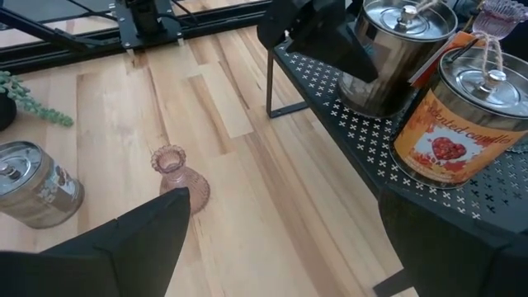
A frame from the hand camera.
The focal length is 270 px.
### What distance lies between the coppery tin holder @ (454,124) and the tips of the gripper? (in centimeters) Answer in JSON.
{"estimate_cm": 15.1}

